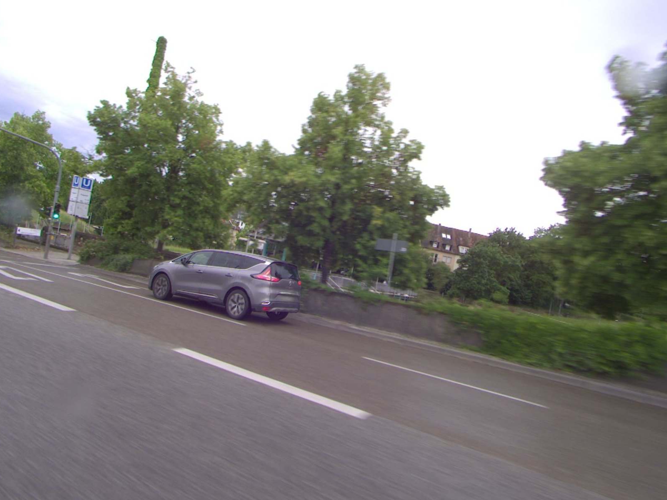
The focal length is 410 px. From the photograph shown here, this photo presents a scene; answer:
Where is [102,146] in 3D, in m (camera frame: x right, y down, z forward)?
(-10.63, -4.57, 18.56)

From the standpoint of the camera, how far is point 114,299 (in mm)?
9763

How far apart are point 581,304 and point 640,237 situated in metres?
2.60

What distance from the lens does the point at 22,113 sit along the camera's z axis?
27.0 metres

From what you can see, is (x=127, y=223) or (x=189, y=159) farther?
(x=127, y=223)

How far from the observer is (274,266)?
10032 mm

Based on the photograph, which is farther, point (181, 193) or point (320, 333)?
point (181, 193)

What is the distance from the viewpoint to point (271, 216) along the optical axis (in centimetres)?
1454

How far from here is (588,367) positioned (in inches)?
365

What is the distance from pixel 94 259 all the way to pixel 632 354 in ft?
68.1

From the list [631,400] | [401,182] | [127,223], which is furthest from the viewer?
[127,223]

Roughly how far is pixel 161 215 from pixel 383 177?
425 inches

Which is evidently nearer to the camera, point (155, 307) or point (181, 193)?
point (155, 307)

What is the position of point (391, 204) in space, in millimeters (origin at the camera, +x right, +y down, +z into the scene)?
(2112, -1613, 15376)

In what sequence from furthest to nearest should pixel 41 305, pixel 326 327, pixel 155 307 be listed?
pixel 326 327
pixel 155 307
pixel 41 305

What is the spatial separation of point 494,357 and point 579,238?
11.4 ft

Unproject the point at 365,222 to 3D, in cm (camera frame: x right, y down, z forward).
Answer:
(110, -93, 1450)

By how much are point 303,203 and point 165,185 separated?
8012 millimetres

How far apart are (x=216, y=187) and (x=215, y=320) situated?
1093 cm

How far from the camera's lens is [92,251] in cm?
1936

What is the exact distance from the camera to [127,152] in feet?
68.5

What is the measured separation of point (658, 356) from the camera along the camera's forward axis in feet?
28.6

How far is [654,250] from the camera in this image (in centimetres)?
889
